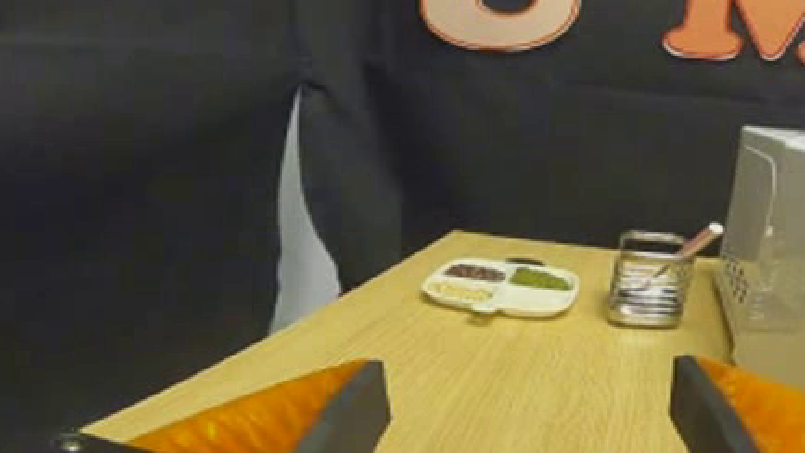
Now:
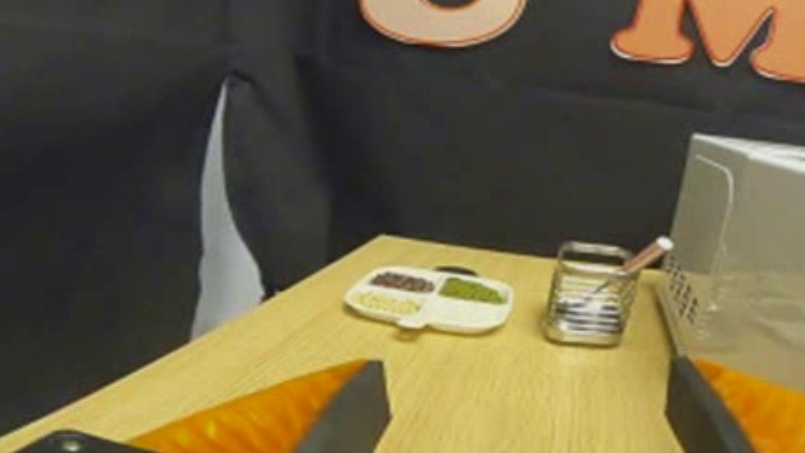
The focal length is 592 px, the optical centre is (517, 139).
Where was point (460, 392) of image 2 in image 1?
[526, 372]
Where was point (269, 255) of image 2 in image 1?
[346, 252]
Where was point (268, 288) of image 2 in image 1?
[344, 284]
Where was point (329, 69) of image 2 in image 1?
[397, 76]
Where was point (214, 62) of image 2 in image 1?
[286, 73]
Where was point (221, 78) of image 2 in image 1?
[294, 88]
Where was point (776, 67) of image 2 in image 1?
out of view
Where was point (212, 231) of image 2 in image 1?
[290, 231]
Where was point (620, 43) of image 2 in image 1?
[672, 41]
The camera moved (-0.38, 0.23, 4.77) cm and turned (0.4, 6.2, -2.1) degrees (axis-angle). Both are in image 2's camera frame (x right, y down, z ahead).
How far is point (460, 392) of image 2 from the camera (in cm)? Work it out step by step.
Same point in image 1: (526, 372)
Lens distortion: too large to triangulate
Estimated depth ≈ 41.8 cm
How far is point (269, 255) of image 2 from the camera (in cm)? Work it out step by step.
Same point in image 1: (346, 252)
Lens distortion: too large to triangulate
Estimated depth ≈ 109.0 cm
